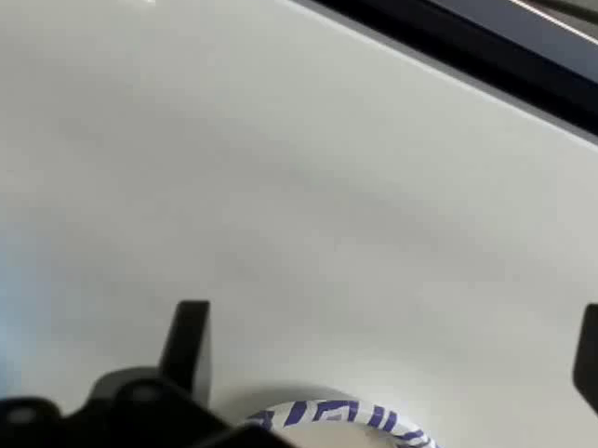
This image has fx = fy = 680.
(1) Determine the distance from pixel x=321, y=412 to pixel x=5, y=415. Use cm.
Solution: Just about 26.1 centimetres.
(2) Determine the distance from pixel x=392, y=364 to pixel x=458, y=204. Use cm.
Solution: Just about 10.1 centimetres.
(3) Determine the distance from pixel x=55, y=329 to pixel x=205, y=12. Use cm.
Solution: Just about 18.5 centimetres.
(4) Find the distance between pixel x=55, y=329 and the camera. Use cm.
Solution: The camera is 36.2 centimetres from pixel x=55, y=329.
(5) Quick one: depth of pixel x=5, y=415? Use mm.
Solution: The depth is 103 millimetres.
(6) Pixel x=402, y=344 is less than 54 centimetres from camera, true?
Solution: yes
